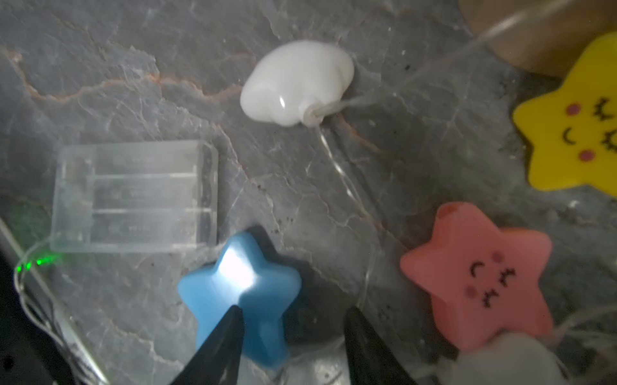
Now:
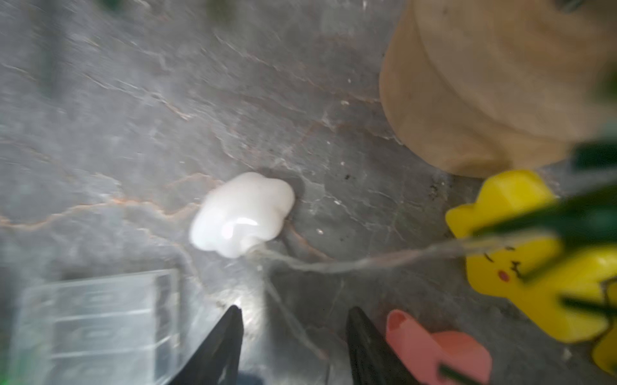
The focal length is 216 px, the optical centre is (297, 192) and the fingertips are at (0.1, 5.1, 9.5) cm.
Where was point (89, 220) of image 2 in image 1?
[123, 96]
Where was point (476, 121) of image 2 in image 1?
out of view
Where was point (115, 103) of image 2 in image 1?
out of view
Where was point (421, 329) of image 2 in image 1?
[479, 213]
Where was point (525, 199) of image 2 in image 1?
out of view
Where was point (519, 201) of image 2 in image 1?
out of view
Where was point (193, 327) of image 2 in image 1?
[232, 208]
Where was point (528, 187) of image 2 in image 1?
out of view
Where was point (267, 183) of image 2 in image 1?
[329, 47]
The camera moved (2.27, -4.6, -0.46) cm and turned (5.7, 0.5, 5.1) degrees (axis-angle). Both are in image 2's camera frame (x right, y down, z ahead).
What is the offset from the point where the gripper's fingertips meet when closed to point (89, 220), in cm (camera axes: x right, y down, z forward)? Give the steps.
Match in image 1: (123, 96)
Lens distortion: small, but non-square pixels can throw off triangulation
Depth ≈ 13.1 cm
Right of the camera = (x - centre x) * depth / focal length = (89 - 297) * 13.1 / 216 = -12.6 cm
Down from the camera = (y - centre y) * depth / focal length = (220 - 192) * 13.1 / 216 = 1.7 cm
Offset = (right, down, depth) - fingertips = (-12.6, 1.7, 13.1) - (0.1, 5.1, 9.5) = (-12.7, -3.4, 3.6) cm
Would the fingertips close on that exact spot? no
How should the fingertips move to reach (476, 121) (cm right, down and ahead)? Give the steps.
Match in image 1: out of view, so can't triangulate
Depth ≈ 8.1 cm
Right of the camera ≈ 6.7 cm
Down from the camera ≈ -2.5 cm
Offset = (right, down, depth) - fingertips = (6.7, -2.5, 8.1) - (0.1, 5.1, 9.5) = (6.6, -7.6, -1.4) cm
Would the fingertips close on that exact spot? no
